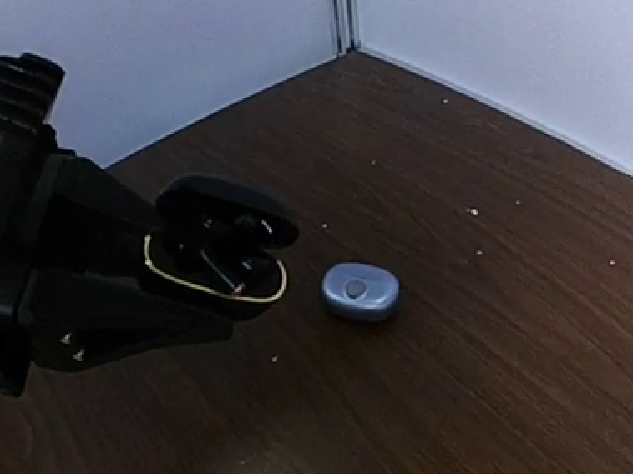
Prompt: what's the real distance the spot at (69, 126) to the spot at (214, 35)
Response: Approx. 9.1 inches.

Prompt: Pick the farther one: the spot at (520, 30) or the spot at (530, 331).
Response: The spot at (520, 30).

Prompt: Next: the spot at (4, 7) or the spot at (214, 35), which is closer to the camera?
Response: The spot at (4, 7).

Prompt: Work out how far the spot at (69, 126) is from the camera's viewpoint.
Response: Approx. 25.8 inches.

Prompt: Based on this photo, what's the distance between the spot at (82, 29) and the spot at (520, 30)?
Response: Approx. 20.2 inches.

Prompt: Looking at this photo, what's the depth of the spot at (546, 197)?
Response: Approx. 20.9 inches.

